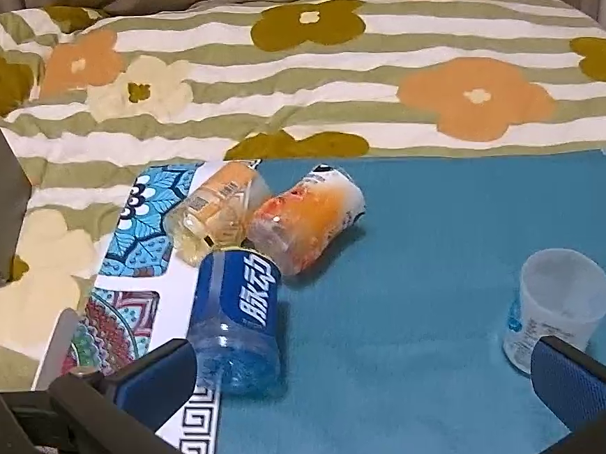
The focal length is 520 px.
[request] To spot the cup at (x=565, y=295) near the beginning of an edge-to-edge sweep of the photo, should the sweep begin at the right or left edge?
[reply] Right
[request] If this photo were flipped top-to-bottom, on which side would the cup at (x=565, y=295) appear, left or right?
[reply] Right
